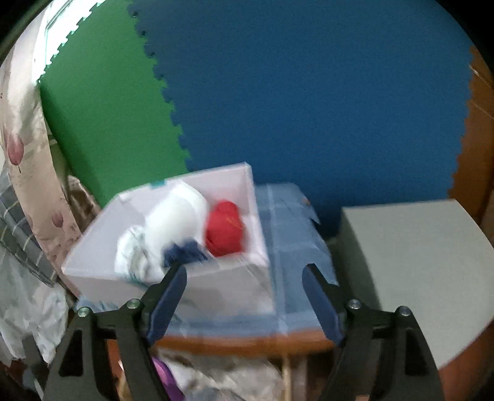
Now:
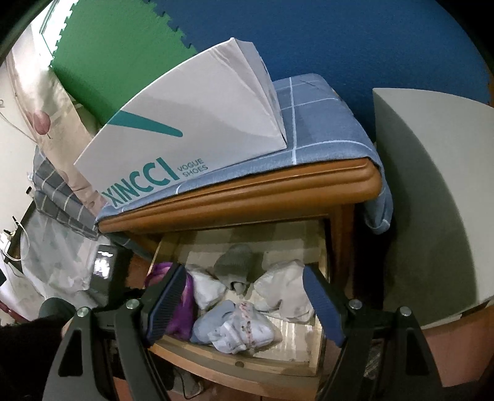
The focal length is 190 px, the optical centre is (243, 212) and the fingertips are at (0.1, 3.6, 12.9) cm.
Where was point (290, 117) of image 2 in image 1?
[275, 267]
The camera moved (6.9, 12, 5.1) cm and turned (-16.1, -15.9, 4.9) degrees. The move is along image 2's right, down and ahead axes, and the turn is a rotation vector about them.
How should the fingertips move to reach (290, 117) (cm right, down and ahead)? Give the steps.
Same point in image 1: (275, 267)
Lens distortion: too large to triangulate
Estimated depth ≈ 21.3 cm
Right of the camera ≈ 5.9 cm
Down from the camera ≈ -12.1 cm
From the fingertips = (right, down, depth) − fingertips = (5.9, -12.1, 21.3) − (0.1, 3.6, 12.9) = (5.8, -15.7, 8.4) cm
If I closed now, would that point be between the fingertips? no
